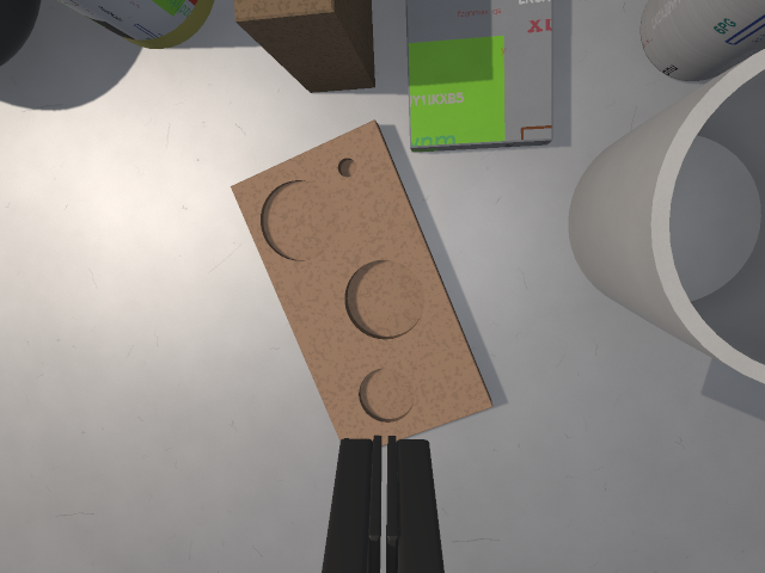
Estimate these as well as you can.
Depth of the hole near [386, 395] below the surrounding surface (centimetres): 0.5 cm
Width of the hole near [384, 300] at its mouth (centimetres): 4.3 cm
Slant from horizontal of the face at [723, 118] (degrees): 88°
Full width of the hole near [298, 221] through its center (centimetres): 4.3 cm
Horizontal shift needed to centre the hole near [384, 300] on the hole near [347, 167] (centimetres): 7.2 cm
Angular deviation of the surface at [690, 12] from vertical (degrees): 0°
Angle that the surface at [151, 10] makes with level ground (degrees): 90°
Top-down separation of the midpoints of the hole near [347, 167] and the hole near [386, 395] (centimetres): 12.3 cm
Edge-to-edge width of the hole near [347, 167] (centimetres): 1.0 cm
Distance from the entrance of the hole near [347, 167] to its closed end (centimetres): 0.7 cm
